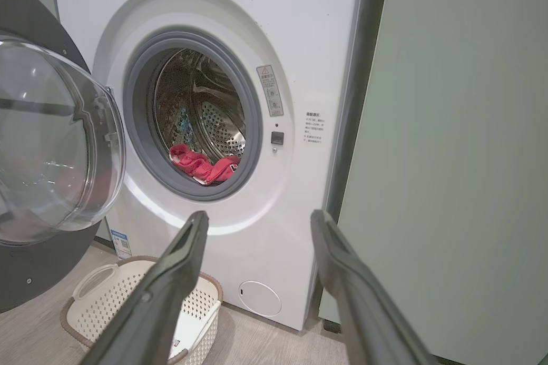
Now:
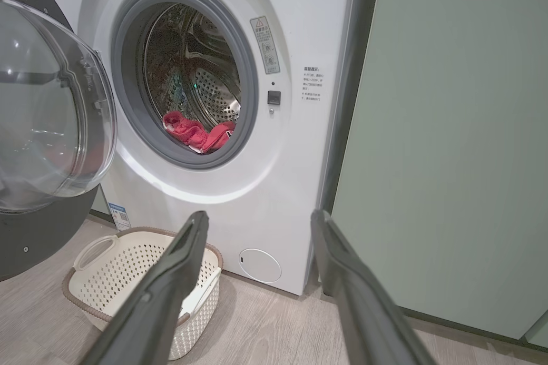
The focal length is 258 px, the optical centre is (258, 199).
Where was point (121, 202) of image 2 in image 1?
[123, 229]
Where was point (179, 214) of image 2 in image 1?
hidden
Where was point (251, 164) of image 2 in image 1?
[254, 198]
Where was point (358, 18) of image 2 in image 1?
[357, 70]
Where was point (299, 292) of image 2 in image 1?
[298, 327]
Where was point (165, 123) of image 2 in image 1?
[171, 155]
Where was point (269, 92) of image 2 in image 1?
[273, 133]
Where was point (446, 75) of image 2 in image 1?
[441, 124]
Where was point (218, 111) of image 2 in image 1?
[222, 142]
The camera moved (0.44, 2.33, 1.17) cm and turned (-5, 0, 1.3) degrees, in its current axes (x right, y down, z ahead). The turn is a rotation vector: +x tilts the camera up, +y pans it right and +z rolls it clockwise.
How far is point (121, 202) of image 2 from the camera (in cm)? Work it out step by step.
Match in image 1: (123, 229)
Lens distortion: small
Without the rotation = (123, 229) rotated by (5, 0, -1.3) degrees = (124, 209)
Parallax in y = 209 − 202 = 7 px, too small to triangulate
Depth by eye ≈ 75.3 cm
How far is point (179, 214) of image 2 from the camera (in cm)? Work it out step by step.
Match in image 1: hidden, so can't triangulate
Depth by eye ≈ 67.1 cm
